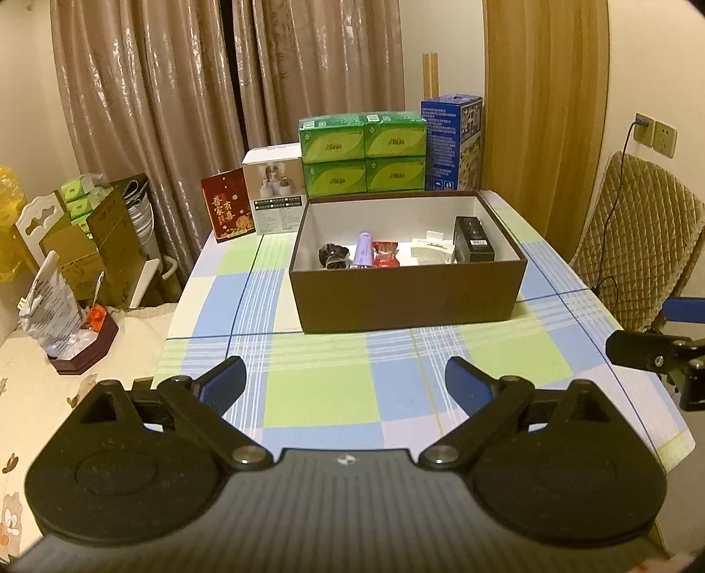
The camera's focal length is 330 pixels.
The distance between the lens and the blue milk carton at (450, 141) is 25.1 in.
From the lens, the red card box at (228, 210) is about 27.6 in away.
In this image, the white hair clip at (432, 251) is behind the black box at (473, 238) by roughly 3.4 in.
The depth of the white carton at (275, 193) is 27.2 in.
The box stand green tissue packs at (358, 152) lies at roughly 25.4 in from the camera.
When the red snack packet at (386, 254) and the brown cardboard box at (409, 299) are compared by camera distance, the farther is the red snack packet.
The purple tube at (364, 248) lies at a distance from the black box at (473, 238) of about 8.3 in.
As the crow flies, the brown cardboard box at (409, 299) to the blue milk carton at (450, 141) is 15.6 in.
